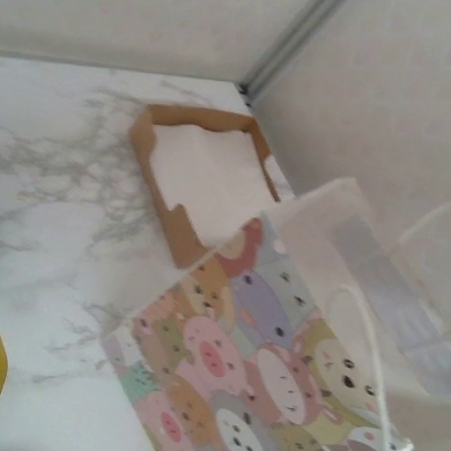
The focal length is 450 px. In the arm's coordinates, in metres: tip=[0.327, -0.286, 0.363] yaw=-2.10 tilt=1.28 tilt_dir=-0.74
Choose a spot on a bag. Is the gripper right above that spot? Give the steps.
Bag: at (239, 396)
Going straight down, the gripper lands: below the picture
Error right in the picture ≈ 0.133 m
Error up in the picture ≈ 0.062 m
Picture right, in the arm's axes = (cos(yaw), sin(yaw)) = (cos(-2.10), sin(-2.10)) = (-0.505, -0.863)
Picture up, in the arm's axes = (-sin(yaw), cos(yaw)) = (0.863, -0.505)
Move = error right × picture right + error up × picture up = 0.133 × (-0.505, -0.863) + 0.062 × (0.863, -0.505) = (-0.014, -0.146) m
Goal = tip + move = (0.327, -0.286) + (-0.014, -0.146) = (0.313, -0.432) m
Length of the move = √((-0.014)² + (-0.146)²) = 0.147 m
Lined up (within 0.02 m)? 0.147 ≥ 0.02, so no
